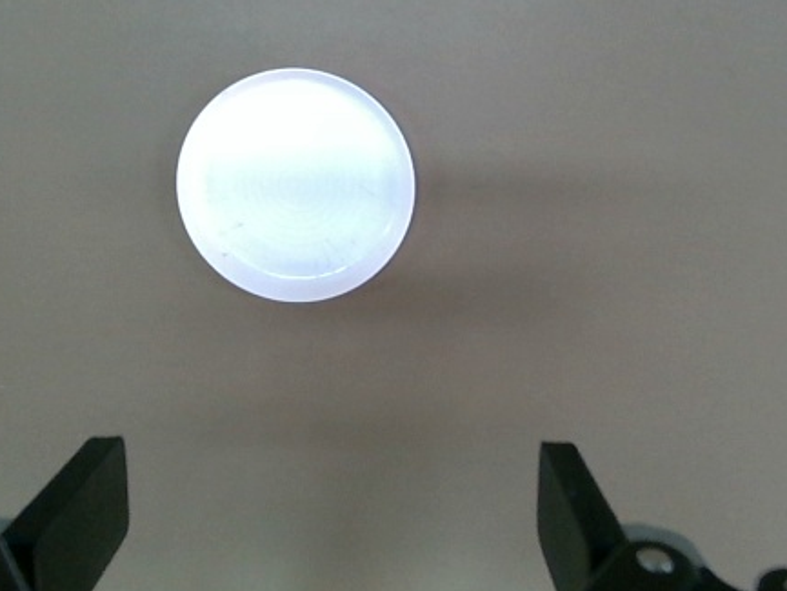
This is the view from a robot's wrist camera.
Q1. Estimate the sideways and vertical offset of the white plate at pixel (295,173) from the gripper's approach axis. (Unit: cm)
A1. The gripper should go 5.7cm to the left and 3.7cm up.

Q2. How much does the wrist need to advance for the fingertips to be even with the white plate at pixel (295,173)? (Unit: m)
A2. 0.403m in the pointing direction.

